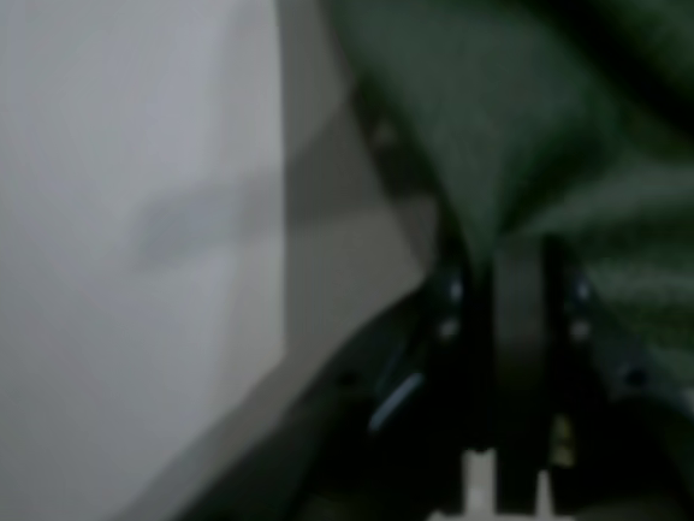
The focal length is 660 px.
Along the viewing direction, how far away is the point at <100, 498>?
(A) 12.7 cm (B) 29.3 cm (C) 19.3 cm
(A) 12.7 cm
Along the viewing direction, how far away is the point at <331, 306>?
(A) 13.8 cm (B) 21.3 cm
(A) 13.8 cm
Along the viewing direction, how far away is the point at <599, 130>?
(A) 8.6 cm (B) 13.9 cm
(B) 13.9 cm
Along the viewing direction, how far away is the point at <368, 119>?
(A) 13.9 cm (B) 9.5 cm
(A) 13.9 cm
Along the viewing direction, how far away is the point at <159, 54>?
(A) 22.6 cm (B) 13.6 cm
(B) 13.6 cm
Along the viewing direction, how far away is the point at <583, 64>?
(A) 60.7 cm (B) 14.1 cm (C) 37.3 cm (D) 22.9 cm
(B) 14.1 cm
